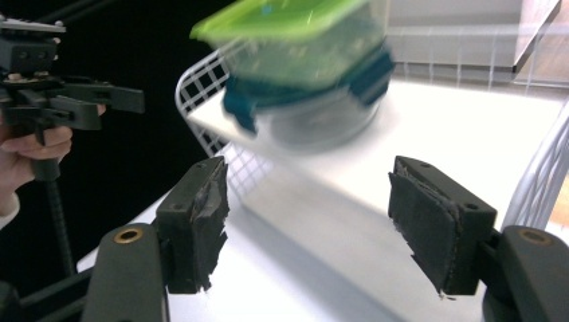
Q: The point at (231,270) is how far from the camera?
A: Depth: 450 mm.
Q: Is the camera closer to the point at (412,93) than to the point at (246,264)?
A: yes
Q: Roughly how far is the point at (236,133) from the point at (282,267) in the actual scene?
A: Just about 213 mm.
